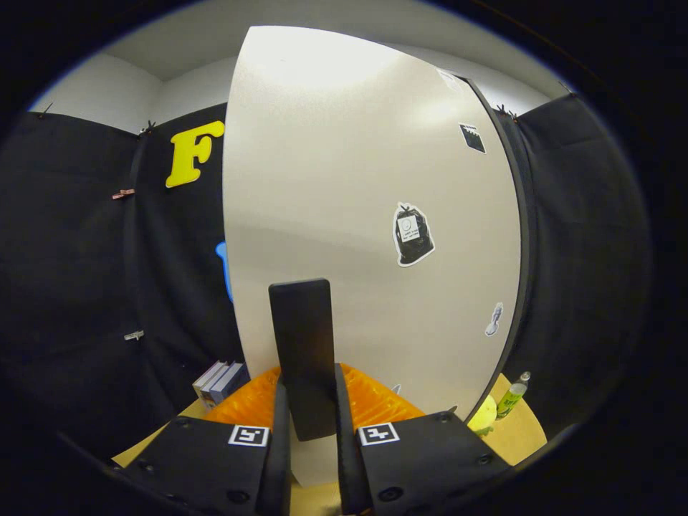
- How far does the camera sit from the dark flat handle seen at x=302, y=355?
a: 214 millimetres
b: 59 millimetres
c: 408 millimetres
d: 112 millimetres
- d
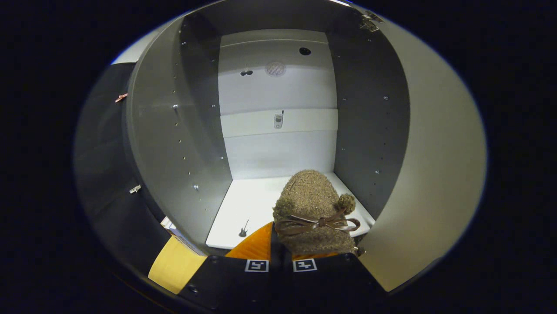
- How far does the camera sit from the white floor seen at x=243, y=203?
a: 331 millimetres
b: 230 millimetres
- a
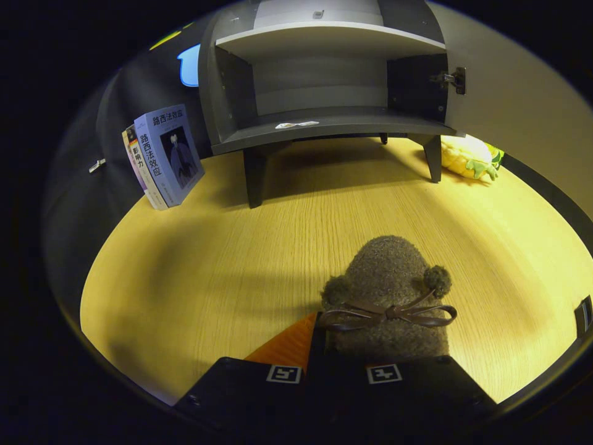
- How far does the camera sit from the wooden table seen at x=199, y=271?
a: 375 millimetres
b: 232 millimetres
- b
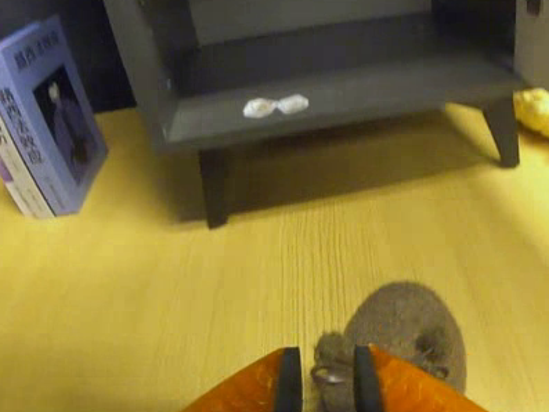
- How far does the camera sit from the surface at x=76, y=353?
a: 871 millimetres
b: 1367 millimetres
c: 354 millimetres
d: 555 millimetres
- c
